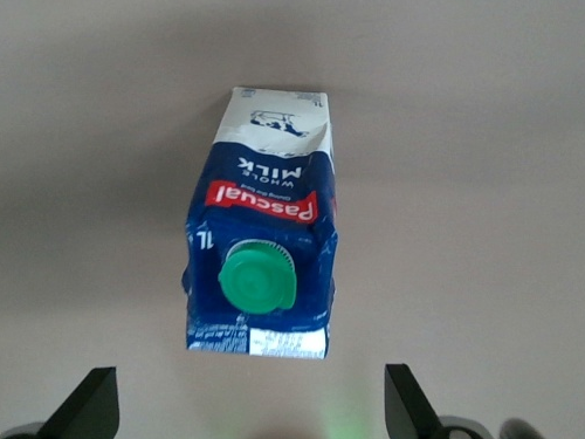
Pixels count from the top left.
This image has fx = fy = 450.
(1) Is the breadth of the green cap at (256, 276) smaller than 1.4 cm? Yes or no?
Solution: No.
